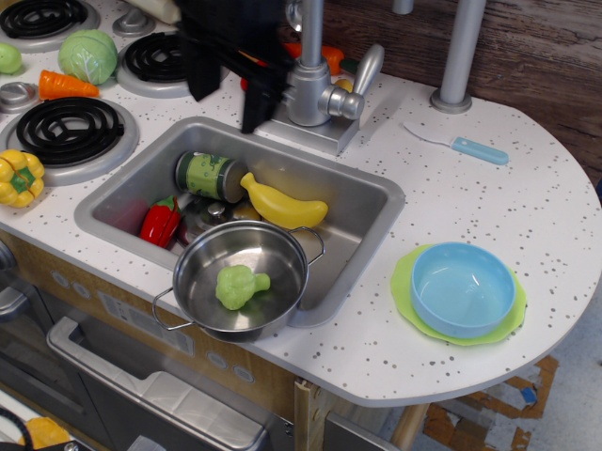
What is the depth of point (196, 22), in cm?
39.0
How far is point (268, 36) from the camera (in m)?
0.373
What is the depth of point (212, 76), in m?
0.423
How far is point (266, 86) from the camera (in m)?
0.368
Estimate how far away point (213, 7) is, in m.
0.356
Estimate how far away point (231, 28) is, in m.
0.356
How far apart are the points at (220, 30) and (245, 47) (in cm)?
1.9
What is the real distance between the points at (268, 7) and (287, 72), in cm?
4.4
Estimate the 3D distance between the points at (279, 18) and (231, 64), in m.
0.044
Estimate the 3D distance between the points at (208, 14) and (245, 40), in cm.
3.8
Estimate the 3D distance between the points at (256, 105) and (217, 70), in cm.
6.7
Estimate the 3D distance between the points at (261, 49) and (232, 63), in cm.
2.9
